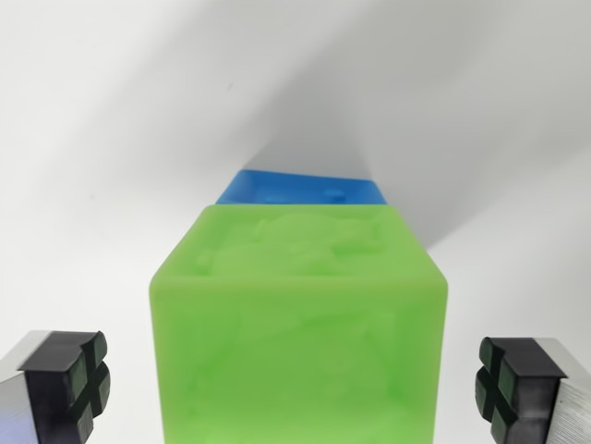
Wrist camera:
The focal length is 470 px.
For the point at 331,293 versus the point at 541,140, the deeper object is the point at 541,140.
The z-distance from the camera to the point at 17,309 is 8 inches.
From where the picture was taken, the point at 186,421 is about 4 inches away.
